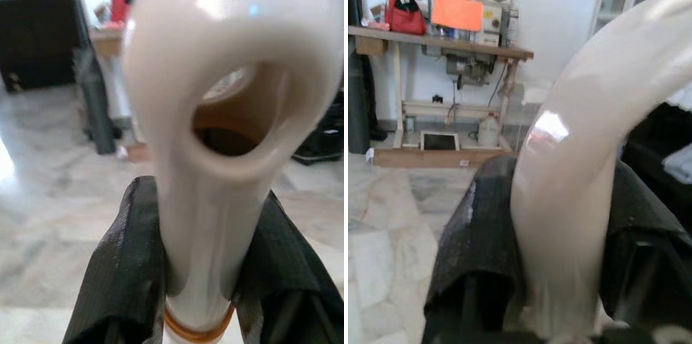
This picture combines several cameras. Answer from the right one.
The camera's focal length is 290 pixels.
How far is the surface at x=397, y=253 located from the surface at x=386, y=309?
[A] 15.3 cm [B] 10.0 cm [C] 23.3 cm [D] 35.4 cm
[C] 23.3 cm
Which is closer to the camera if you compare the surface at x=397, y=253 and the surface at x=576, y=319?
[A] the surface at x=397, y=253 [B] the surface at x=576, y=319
[B] the surface at x=576, y=319
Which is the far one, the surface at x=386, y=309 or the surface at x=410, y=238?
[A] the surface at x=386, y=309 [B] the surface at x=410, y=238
[B] the surface at x=410, y=238
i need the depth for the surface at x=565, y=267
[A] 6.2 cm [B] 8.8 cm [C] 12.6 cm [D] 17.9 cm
[A] 6.2 cm
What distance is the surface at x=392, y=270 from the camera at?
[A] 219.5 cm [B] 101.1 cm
[B] 101.1 cm
